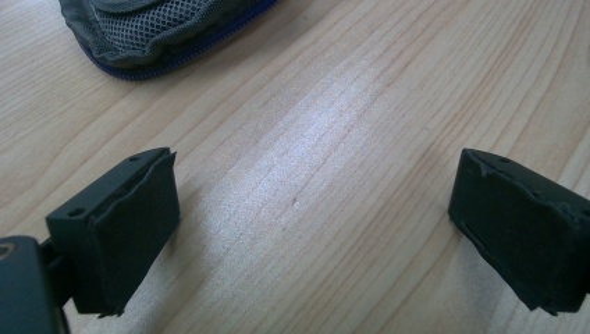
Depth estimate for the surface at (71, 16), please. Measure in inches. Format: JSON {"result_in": 4.7}
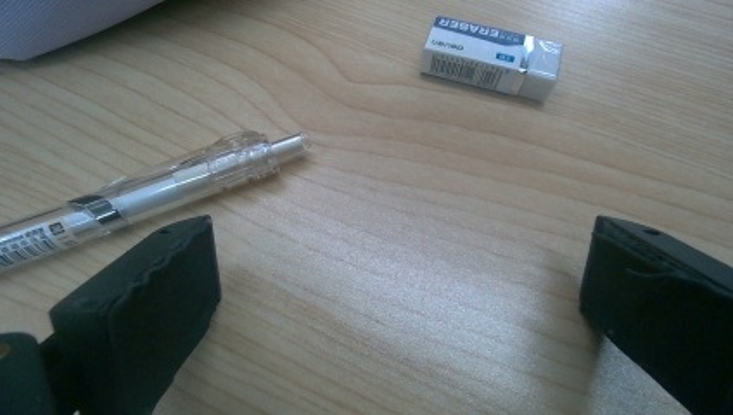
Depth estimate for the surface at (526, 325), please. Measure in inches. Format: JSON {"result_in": 3.7}
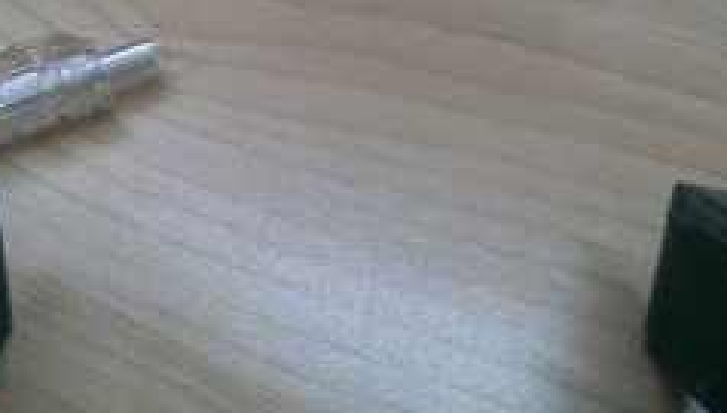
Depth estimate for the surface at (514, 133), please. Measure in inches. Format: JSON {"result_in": 4.6}
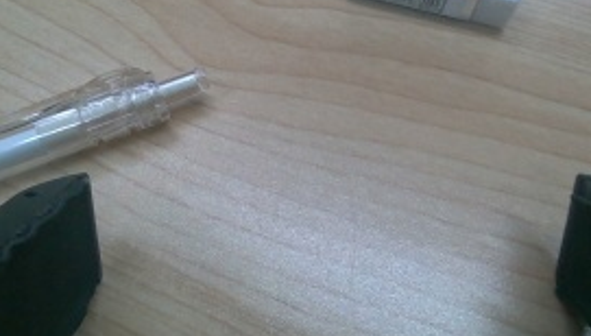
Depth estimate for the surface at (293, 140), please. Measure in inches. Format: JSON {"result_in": 4.4}
